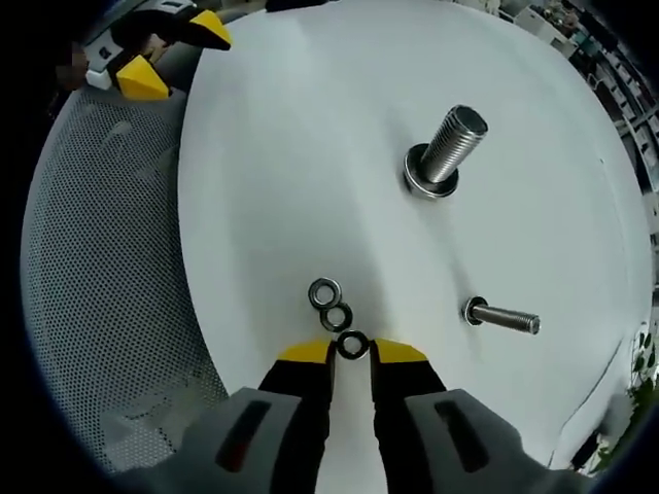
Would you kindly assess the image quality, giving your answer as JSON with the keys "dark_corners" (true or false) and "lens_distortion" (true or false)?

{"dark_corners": true, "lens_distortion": true}

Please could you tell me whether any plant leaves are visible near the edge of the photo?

Yes, there are green leaves at the lower right edge.

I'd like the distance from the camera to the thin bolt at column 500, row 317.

Close to 8.8 cm.

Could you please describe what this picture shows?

A gripper with yellow fingertips holds a small metal ring over a white surface, with two more rings, a thick bolt and a thinner bolt nearby, and another yellow-tipped gripper at the upper left.

